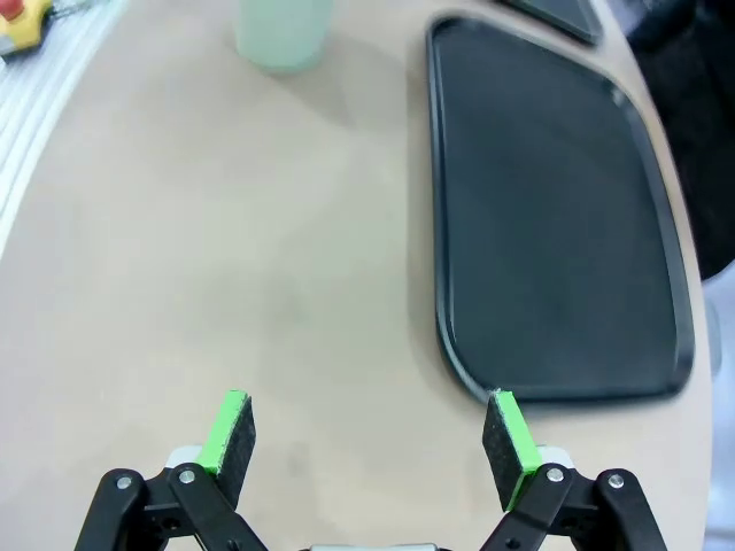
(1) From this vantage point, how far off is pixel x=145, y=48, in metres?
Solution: Approximately 0.253 m.
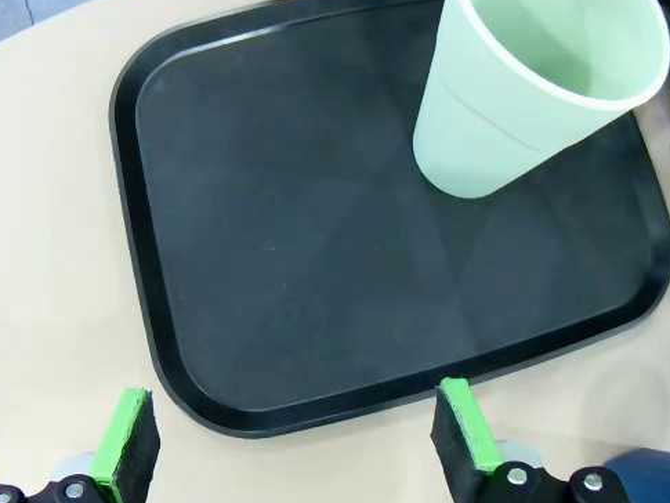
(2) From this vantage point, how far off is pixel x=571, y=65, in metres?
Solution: Approximately 0.218 m.
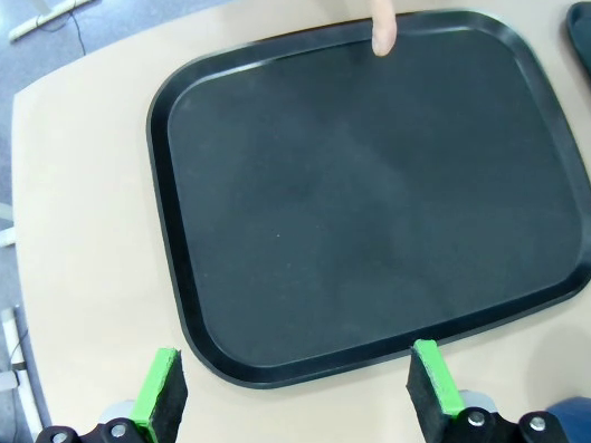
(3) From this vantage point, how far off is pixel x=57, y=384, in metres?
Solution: Approximately 0.286 m.
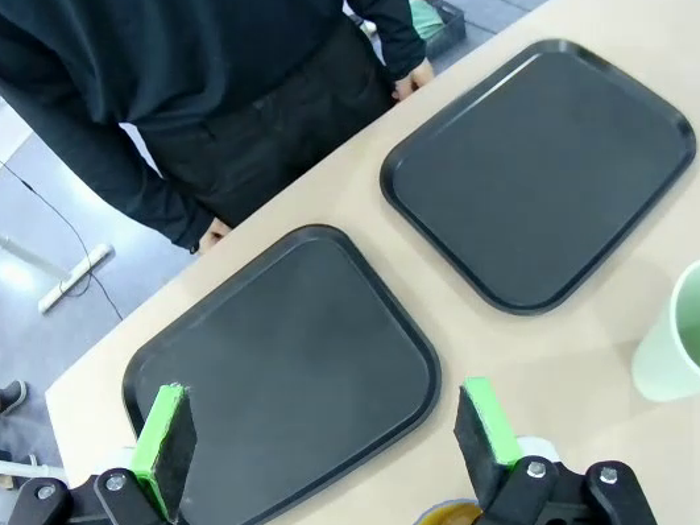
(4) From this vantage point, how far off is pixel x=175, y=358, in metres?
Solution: Approximately 0.550 m.
